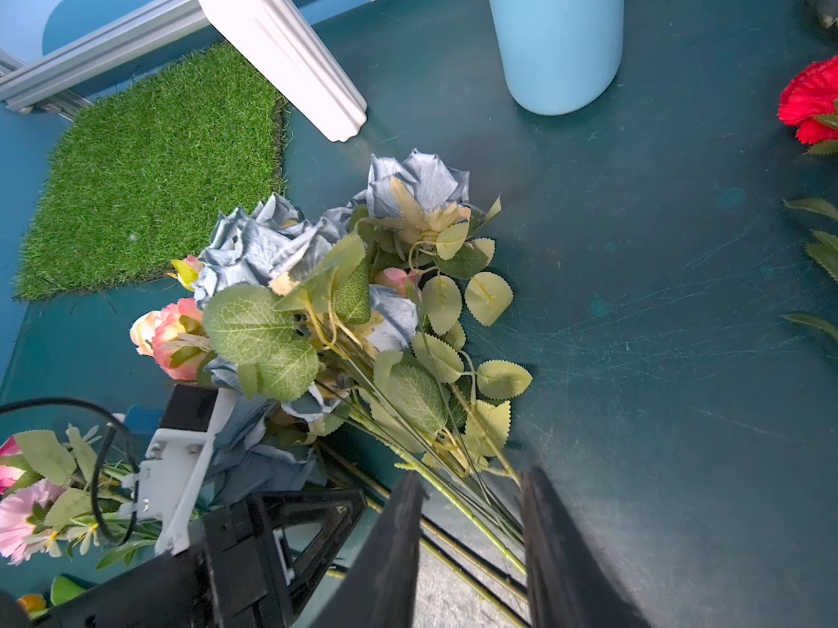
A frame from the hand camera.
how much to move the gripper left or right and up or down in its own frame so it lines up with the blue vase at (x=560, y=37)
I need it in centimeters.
Right: 6 centimeters, up: 13 centimeters.
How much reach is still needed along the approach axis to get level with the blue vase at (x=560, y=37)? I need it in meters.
About 0.23 meters.
